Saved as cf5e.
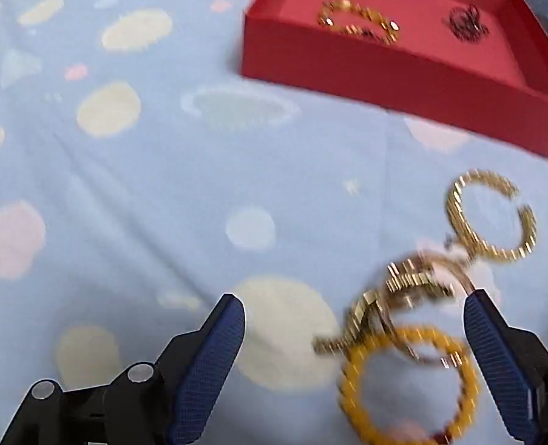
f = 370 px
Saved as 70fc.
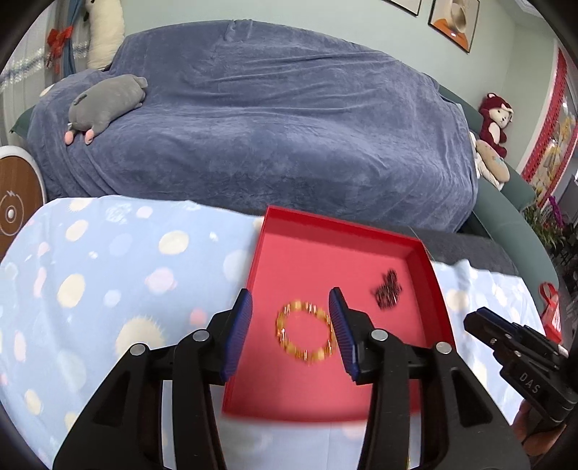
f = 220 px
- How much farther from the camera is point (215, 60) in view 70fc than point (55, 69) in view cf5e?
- 58.9cm
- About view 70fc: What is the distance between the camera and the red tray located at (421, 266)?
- 29.1cm
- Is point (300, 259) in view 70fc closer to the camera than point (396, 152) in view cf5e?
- no
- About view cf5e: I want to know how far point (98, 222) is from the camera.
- 17.5cm
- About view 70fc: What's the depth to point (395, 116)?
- 96.8cm
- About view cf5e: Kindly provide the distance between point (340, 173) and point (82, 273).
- 14.4cm
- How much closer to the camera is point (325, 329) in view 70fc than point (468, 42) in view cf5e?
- 6.1cm
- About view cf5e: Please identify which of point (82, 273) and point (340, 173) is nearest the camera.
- point (82, 273)
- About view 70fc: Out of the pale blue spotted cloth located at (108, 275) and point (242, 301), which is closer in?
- point (242, 301)
